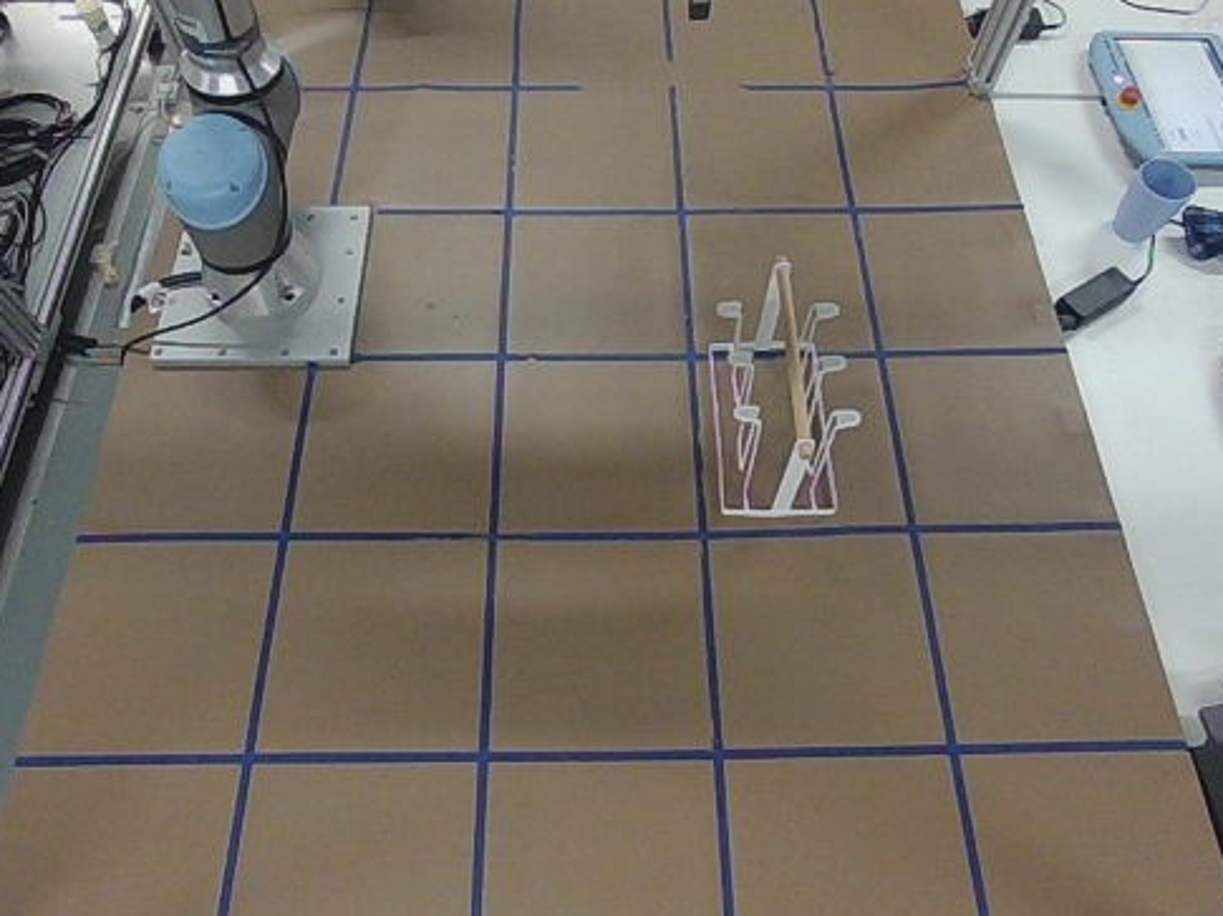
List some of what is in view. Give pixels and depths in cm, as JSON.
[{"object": "white wire cup rack", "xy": [780, 442], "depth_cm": 111.8}, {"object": "black power adapter", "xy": [1072, 306], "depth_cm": 127.4}]
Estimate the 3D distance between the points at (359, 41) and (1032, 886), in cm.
142.9
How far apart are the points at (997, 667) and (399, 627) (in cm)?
64.2
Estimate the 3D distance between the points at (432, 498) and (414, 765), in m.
0.295
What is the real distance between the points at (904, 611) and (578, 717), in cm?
37.2
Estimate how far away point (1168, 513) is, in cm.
115.1
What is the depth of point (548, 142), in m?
1.359
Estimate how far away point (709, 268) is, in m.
1.247
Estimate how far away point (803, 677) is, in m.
0.979
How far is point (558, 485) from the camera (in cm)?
109.0
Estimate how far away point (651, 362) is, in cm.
117.6
